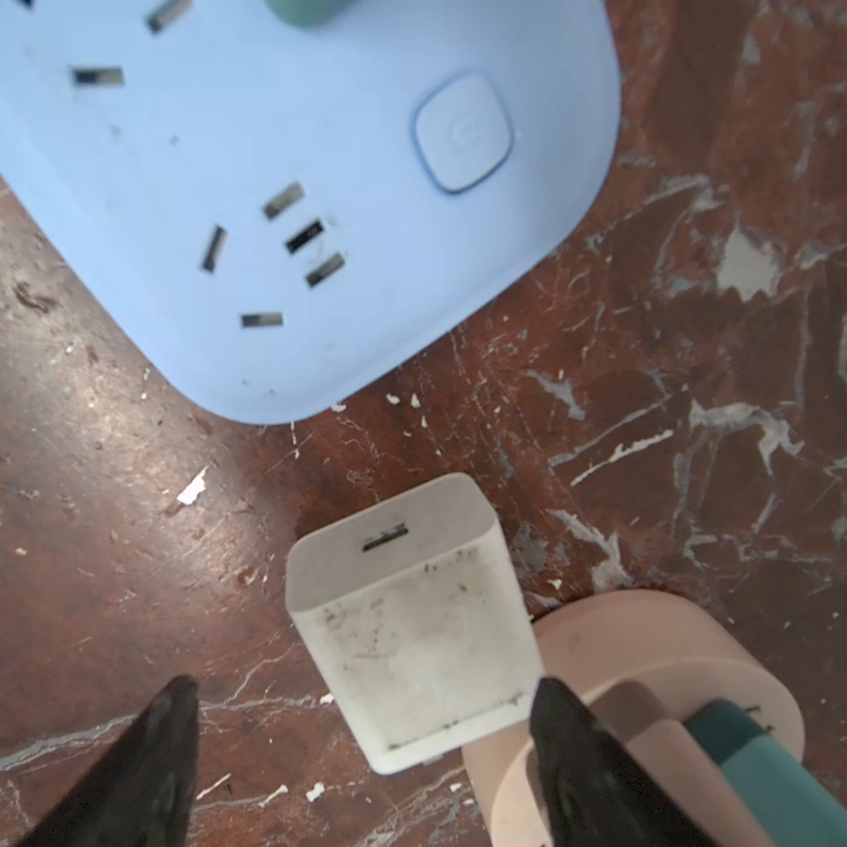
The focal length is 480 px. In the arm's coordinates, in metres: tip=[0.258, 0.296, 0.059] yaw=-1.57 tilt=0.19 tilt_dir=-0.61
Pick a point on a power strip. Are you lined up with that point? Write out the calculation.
Power strip: pixel (289, 192)
Going straight down, the gripper lands at: (345, 631)
Offset right in the image ≈ -0.009 m
Offset up in the image ≈ 0.088 m
Image right, in the arm's axes = (cos(yaw), sin(yaw)) = (cos(-1.57), sin(-1.57)) = (0.001, -1.000)
Image up, in the arm's axes = (-sin(yaw), cos(yaw)) = (1.000, 0.001)
Move = offset right · image right + offset up · image up = -0.009 · (0.001, -1.000) + 0.088 · (1.000, 0.001) = (0.088, 0.009) m
Target = tip + move = (0.258, 0.296) + (0.088, 0.009) = (0.346, 0.305) m
Distance to move = √(0.088² + 0.009²) = 0.088 m
Lined up (within 0.02 m)? 0.088 ≥ 0.02, so no
